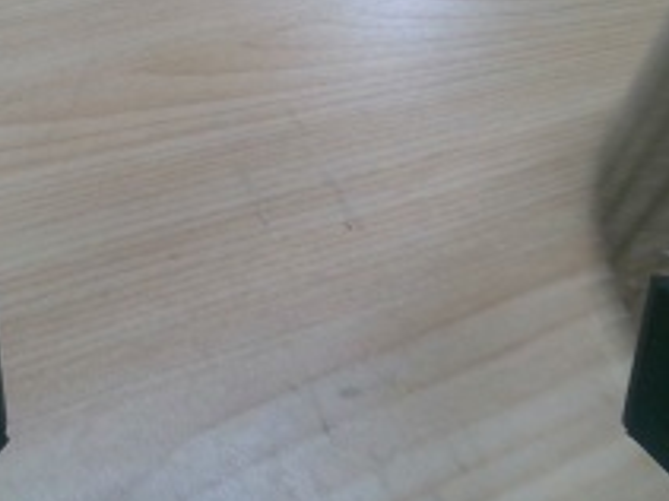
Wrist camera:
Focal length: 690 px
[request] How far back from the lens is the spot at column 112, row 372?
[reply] Approx. 14.9 cm
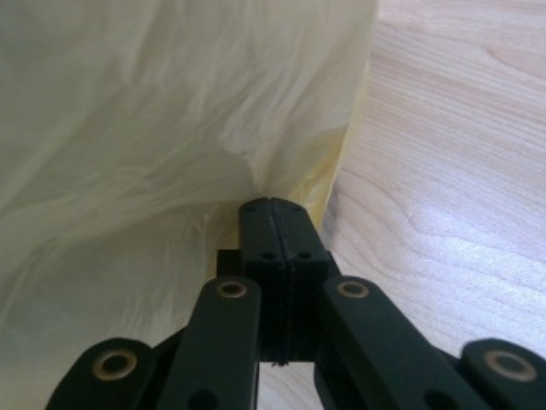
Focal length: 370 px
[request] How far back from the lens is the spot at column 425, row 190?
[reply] Approx. 20.8 cm
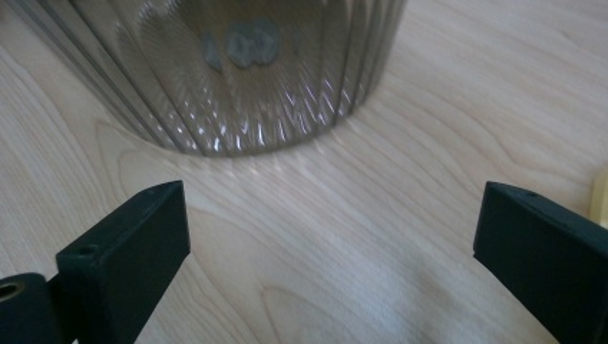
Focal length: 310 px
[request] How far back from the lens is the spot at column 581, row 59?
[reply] Approx. 17.8 cm
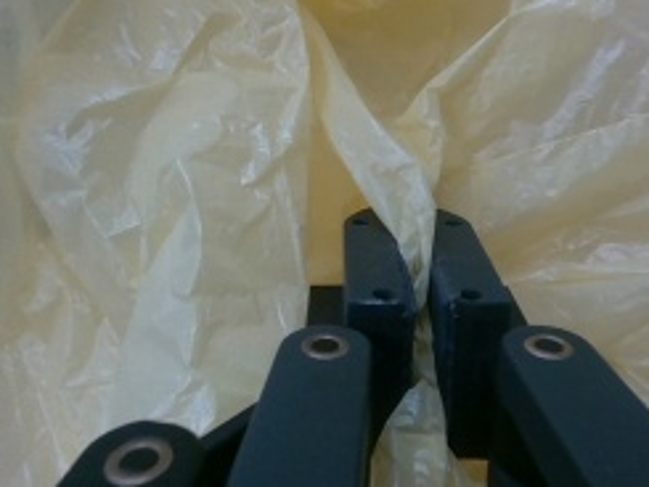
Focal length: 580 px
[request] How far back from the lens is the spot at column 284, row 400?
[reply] Approx. 6.5 cm
